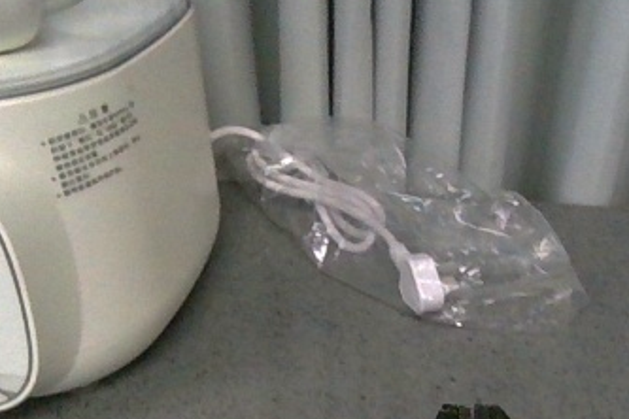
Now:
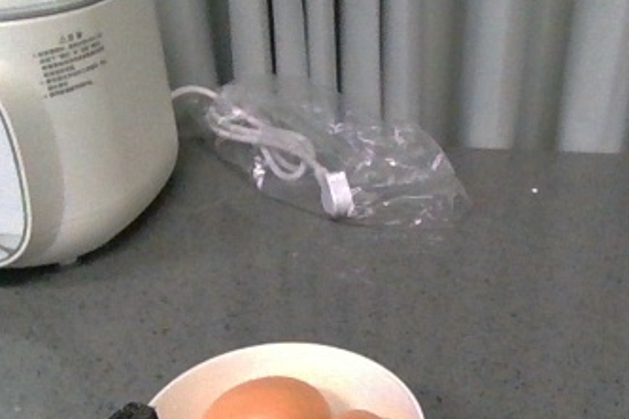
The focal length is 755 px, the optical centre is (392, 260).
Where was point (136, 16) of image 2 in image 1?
[177, 66]
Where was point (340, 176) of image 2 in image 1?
[429, 265]
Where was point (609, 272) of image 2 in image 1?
out of view
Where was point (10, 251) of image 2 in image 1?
[10, 395]
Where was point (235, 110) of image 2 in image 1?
[284, 156]
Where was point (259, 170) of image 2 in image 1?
[318, 240]
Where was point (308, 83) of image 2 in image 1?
[376, 129]
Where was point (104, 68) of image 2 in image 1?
[137, 147]
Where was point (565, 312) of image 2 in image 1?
out of view
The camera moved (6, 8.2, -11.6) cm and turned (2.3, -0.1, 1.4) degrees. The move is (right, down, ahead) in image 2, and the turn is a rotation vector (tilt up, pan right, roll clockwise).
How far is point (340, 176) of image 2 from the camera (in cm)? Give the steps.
In image 1: (429, 265)
Lens distortion: small
With the camera's turn undone = (429, 265) rotated by (-2.3, 0.1, -1.4) degrees = (431, 294)
Parallax in y = 294 − 176 = 118 px
Pixels from centre = 294 − 260 = 34 px
Depth = (focal length × move down − pixels from centre × move ahead) / parallax = (755 × 8.2 − 34 × (-11.6)) / 118 = (6191 − (-394.4)) / 118 = 6585.4 / 118 = 55.8 cm
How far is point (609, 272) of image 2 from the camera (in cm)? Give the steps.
In image 1: out of view, so can't triangulate
Depth by eye ≈ 50.9 cm
